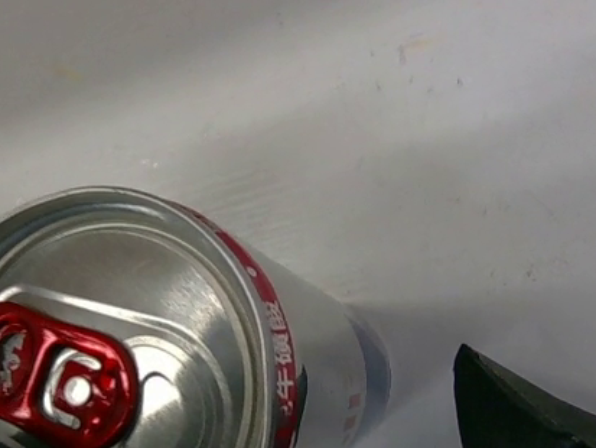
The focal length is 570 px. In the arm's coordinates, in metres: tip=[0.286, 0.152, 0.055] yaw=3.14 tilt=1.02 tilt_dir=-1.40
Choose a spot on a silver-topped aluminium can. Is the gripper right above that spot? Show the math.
Silver-topped aluminium can: pixel (129, 383)
Where the gripper would land: (289, 365)
Error right in the image: about 0.002 m
Error up in the image: about -0.003 m
Image right, in the arm's axes = (cos(yaw), sin(yaw)) = (cos(3.14), sin(3.14)) = (-1.000, 0.002)
Image up, in the arm's axes = (-sin(yaw), cos(yaw)) = (-0.002, -1.000)
Move = error right * image right + error up * image up = 0.002 * (-1.000, 0.002) + (-0.003) * (-0.002, -1.000) = (-0.002, 0.003) m
Target = tip + move = (0.286, 0.152) + (-0.002, 0.003) = (0.284, 0.155) m
Length of the move = sqrt((-0.002)^2 + 0.003^2) = 0.004 m
Lined up (within 0.02 m)? 0.004 < 0.02, so yes
